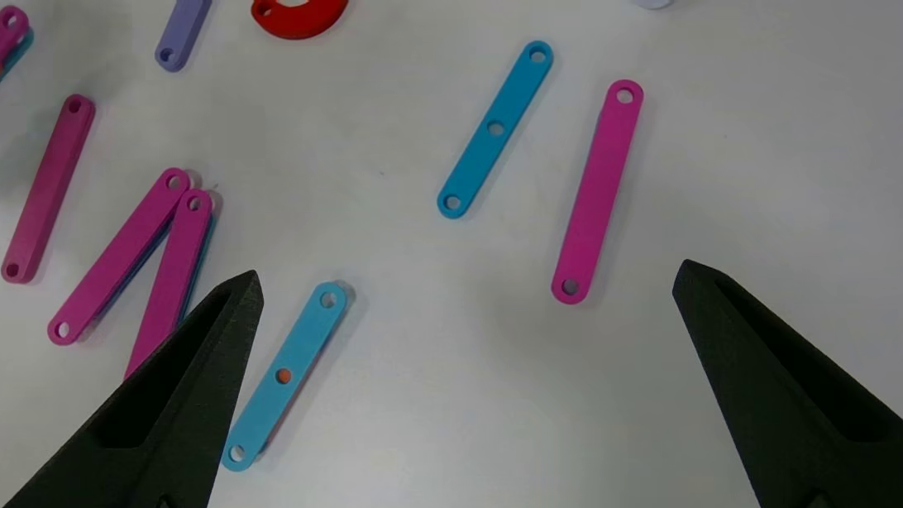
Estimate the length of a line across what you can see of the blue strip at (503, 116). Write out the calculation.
Physical size ≈ 12.1 cm
Edge pixels: (445, 216), (546, 43)
Size in pixels = √((546 - 445)² + (216 - 43)²) = 200 px
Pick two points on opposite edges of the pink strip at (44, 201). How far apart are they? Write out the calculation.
Physical size ≈ 12.8 cm
Edge pixels: (14, 282), (83, 97)
Size in pixels = √((83 - 14)² + (282 - 97)²) = 197 px
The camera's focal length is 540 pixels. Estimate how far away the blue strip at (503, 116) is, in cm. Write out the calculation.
Distance = focal length × physical size / size in pixels = 540 × 12.1 / 200 = 32.7 cm
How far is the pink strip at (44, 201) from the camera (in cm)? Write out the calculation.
Distance = focal length × physical size / size in pixels = 540 × 12.8 / 197 = 35.1 cm
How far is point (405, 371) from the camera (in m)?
0.309
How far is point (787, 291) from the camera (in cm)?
29.3
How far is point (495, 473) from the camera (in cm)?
29.6
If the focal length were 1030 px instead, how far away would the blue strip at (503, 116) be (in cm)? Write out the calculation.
Distance = focal length × physical size / size in pixels = 1030 × 12.1 / 200 = 62.3 cm
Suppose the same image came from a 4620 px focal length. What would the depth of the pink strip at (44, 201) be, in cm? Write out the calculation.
Distance = focal length × physical size / size in pixels = 4620 × 12.8 / 197 = 300.2 cm
